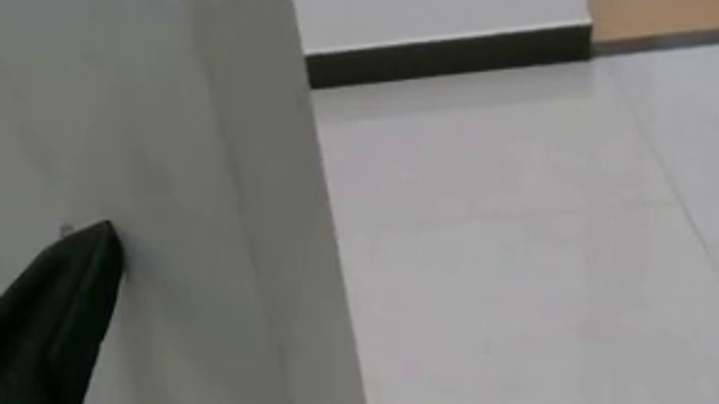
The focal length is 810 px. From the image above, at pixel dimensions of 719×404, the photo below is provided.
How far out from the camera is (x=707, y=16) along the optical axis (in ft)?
5.552

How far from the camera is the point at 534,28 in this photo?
1614mm

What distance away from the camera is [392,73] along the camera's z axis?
166.0 centimetres

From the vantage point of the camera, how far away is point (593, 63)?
158.7 centimetres

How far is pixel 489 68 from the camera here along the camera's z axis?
1.646 m

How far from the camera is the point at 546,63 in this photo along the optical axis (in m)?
1.637
